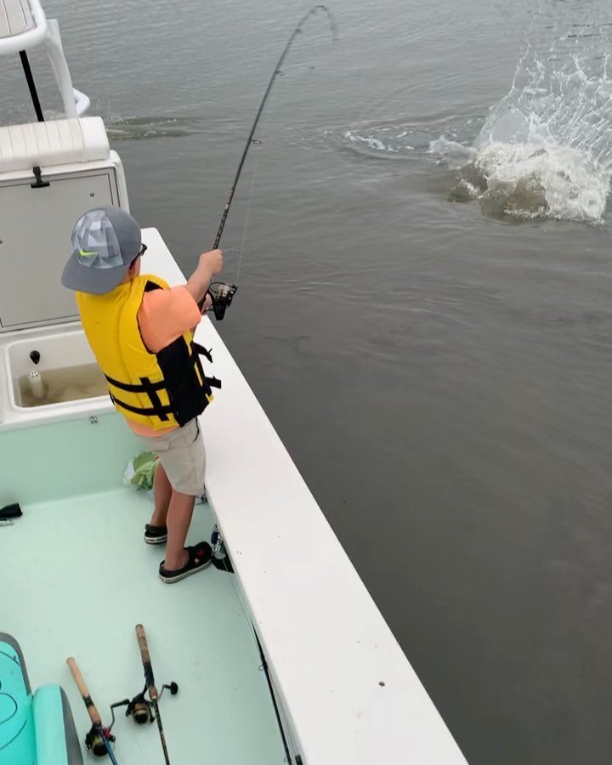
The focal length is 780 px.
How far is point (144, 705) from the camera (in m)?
2.04
